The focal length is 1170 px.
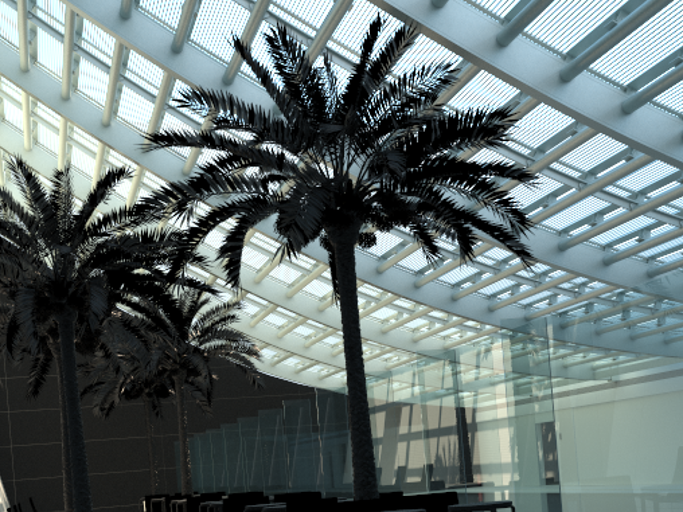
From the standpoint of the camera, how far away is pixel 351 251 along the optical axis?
49.8 feet

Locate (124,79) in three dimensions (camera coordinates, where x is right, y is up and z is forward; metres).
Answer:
(-4.10, 3.27, 23.88)

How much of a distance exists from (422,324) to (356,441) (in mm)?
18587

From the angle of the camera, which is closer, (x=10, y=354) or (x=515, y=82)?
(x=515, y=82)

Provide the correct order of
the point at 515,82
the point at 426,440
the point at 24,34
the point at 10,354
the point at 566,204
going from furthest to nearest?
the point at 24,34 > the point at 10,354 > the point at 566,204 > the point at 515,82 > the point at 426,440

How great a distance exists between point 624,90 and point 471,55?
7.39ft

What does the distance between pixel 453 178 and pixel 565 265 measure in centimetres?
713

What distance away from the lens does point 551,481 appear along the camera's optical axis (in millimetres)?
11682

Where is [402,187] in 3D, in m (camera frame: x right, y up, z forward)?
(0.76, 0.81, 14.62)

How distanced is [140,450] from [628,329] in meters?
35.5

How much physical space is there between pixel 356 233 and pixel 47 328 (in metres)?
11.2

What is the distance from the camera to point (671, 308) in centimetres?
956

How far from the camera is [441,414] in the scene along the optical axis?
14503 mm

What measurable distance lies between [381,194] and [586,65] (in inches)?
125

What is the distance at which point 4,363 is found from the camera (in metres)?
43.3

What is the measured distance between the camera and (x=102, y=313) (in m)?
18.3

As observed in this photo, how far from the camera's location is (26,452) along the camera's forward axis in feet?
140

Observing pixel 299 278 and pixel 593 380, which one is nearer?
pixel 593 380

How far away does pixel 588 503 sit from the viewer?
1106 centimetres

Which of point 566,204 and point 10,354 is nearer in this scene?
point 566,204

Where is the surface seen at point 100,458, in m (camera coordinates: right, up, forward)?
(-8.83, -7.44, 43.33)

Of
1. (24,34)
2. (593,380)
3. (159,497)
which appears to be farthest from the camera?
(159,497)

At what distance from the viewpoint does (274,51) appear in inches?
621
